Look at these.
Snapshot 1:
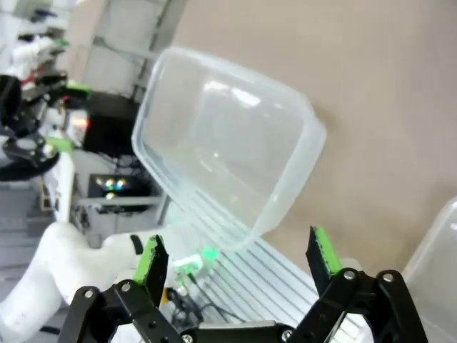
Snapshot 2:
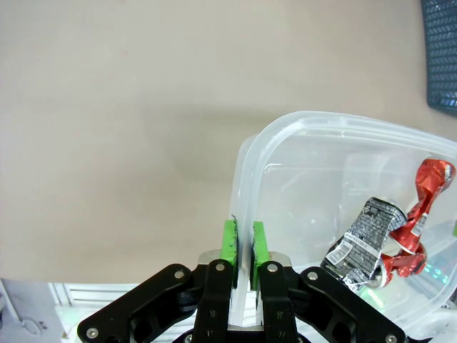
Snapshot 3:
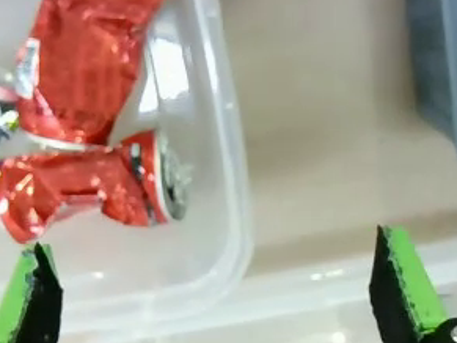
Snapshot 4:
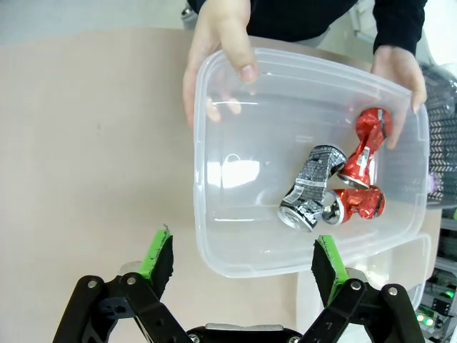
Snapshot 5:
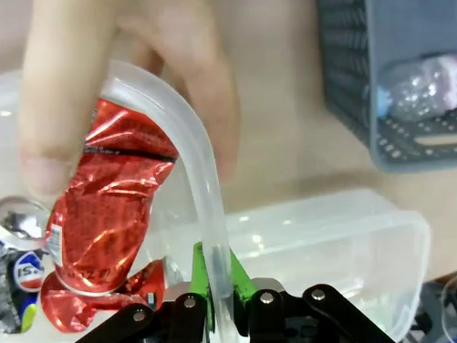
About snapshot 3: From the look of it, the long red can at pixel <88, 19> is 25 centimetres from the camera.
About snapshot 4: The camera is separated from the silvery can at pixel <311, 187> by 31 centimetres.
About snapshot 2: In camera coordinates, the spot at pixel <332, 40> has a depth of 34 centimetres.
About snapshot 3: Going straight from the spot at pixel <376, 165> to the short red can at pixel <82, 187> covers 22 centimetres.
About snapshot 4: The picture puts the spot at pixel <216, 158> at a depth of 33 centimetres.
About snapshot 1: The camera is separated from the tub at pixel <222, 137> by 47 centimetres.
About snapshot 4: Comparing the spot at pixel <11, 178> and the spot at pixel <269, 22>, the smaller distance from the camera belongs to the spot at pixel <11, 178>.
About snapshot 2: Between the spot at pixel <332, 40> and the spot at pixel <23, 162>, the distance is 50 centimetres.
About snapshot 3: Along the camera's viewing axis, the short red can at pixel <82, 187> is 26 centimetres out.
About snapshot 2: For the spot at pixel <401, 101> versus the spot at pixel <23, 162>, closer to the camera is the spot at pixel <23, 162>.
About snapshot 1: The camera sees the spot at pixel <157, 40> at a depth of 205 centimetres.
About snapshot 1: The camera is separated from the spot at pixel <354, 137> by 31 centimetres.
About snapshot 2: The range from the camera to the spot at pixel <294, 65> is 34 centimetres.
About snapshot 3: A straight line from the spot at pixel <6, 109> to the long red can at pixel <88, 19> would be 7 centimetres long.
